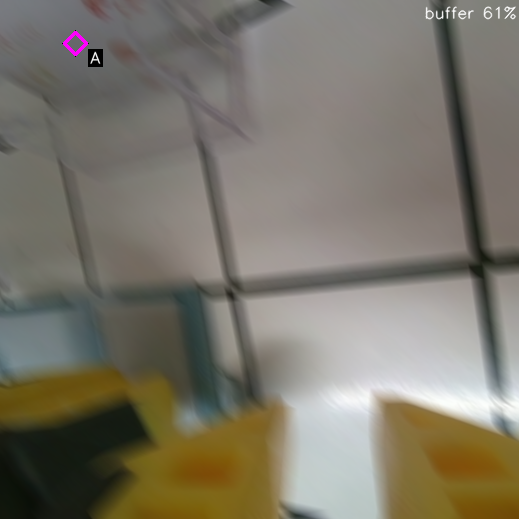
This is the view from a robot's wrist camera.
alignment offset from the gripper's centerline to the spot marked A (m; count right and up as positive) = -0.091, +0.075
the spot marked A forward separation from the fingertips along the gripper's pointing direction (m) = 0.102
